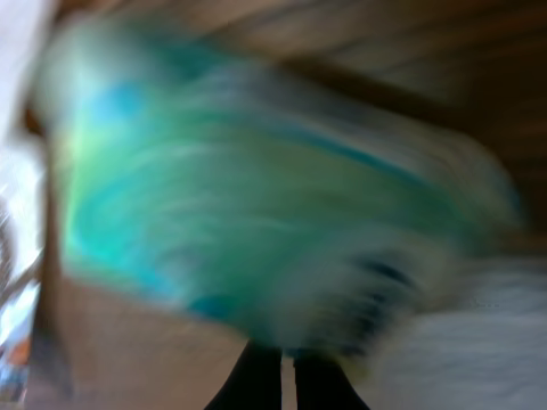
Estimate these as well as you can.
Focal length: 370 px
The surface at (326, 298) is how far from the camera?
3.5 inches.
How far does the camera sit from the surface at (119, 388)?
7.0 inches.
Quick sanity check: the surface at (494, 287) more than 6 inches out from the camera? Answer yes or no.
No.
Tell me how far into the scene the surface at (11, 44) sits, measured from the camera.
3.5 inches.
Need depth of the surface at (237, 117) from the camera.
3.1 inches.
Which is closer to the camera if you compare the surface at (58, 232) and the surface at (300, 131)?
The surface at (300, 131).
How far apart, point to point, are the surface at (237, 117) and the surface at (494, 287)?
2.6 inches.
